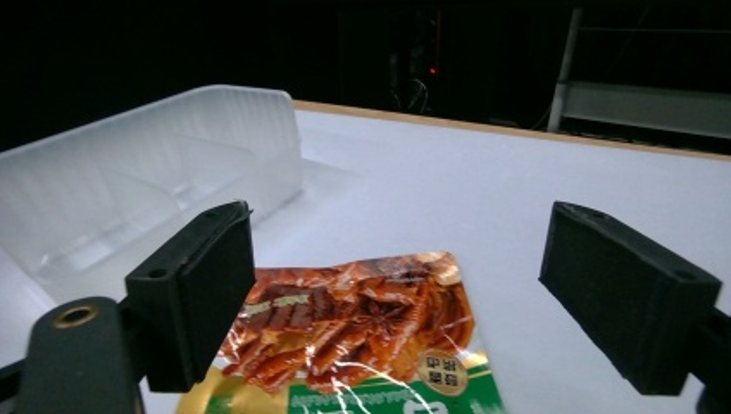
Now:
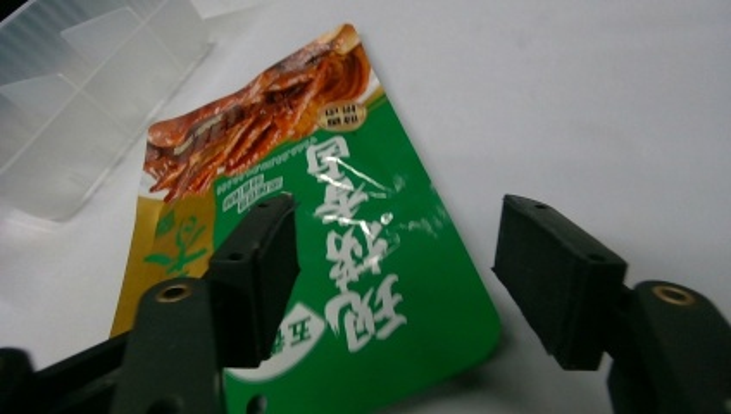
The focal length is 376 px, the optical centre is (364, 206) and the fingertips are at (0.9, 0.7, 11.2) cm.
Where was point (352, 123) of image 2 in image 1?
[453, 387]
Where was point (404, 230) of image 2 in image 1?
out of view
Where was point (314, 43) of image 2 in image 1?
[413, 257]
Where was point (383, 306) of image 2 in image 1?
out of view
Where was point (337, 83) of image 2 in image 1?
[436, 321]
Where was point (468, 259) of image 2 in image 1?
out of view
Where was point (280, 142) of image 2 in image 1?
[374, 374]
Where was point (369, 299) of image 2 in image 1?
out of view
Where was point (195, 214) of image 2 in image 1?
out of view
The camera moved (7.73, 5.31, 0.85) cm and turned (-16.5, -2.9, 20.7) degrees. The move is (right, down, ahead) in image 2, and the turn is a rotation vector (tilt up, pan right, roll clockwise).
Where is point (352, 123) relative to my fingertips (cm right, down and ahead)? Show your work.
Match in image 1: (453, 387)
Lens distortion: small
Without the rotation = (453, 387) rotated by (16.5, 2.9, -20.7) degrees = (502, 228)
Disparity in x = 502 - 352 = 150 px
Pixels from centre = 502 - 364 = 138 px
Depth = (focal length * move right - pixels from centre * move ahead) / disparity = (376 * 7.73 - 138 * 0.85) / 150 = (2906.48 - 117.3) / 150 = 2789.18 / 150 = 18.6 cm
Right of the camera = (x - centre x) * depth / focal length = (352 - 364) * 18.6 / 376 = -0.6 cm
Down from the camera = (y - centre y) * depth / focal length = (123 - 206) * 18.6 / 376 = -4.1 cm
From the fingertips = (right, down, depth) - fingertips = (-0.6, -4.1, 18.6) - (0.9, 0.7, 11.2) = (-1.5, -4.8, 7.4) cm
Is that point where the fingertips would close? no
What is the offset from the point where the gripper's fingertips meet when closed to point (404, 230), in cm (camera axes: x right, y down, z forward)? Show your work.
Match in image 1: out of view, so can't triangulate
Estimated depth ≈ 14.0 cm
Right of the camera = (x - centre x) * depth / focal length = (404 - 364) * 14.0 / 376 = 1.5 cm
Down from the camera = (y - centre y) * depth / focal length = (230 - 206) * 14.0 / 376 = 0.9 cm
From the fingertips = (right, down, depth) - fingertips = (1.5, 0.9, 14.0) - (0.9, 0.7, 11.2) = (0.6, 0.2, 2.8) cm
Is that point where the fingertips would close? no
